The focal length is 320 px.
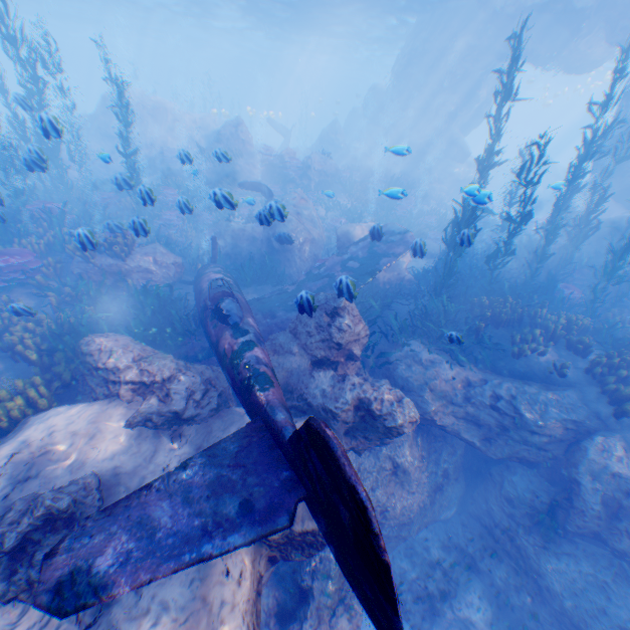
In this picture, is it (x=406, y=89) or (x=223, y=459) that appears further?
(x=406, y=89)

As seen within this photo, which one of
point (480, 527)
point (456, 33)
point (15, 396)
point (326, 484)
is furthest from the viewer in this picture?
point (456, 33)

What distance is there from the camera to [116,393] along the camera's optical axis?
6205mm

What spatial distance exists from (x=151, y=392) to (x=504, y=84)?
1321 cm

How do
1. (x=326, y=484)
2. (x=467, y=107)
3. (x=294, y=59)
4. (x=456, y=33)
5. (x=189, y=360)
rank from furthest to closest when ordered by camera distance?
(x=294, y=59) → (x=467, y=107) → (x=456, y=33) → (x=189, y=360) → (x=326, y=484)

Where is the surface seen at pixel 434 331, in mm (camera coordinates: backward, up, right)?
(-10097, -497, 3749)

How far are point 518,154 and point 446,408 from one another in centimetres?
1250

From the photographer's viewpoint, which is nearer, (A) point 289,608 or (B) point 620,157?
(A) point 289,608

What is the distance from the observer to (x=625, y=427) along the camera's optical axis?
25.3 ft

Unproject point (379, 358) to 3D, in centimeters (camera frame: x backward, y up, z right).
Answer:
(-953, -127, 190)

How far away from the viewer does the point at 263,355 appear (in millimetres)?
5857

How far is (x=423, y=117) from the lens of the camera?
2775 centimetres

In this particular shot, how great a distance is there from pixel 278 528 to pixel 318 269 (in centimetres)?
851

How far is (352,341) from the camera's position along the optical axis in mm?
7357

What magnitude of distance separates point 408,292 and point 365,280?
3330 millimetres

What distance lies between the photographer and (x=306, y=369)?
23.1 feet

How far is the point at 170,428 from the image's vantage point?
6137mm

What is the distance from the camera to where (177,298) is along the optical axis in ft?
32.3

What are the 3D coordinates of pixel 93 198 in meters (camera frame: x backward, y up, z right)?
(-16.89, 6.16, -11.65)

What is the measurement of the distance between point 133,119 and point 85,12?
1696 inches

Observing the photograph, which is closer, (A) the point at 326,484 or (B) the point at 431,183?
(A) the point at 326,484

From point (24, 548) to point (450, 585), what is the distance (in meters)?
10.8

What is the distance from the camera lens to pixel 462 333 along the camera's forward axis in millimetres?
9357
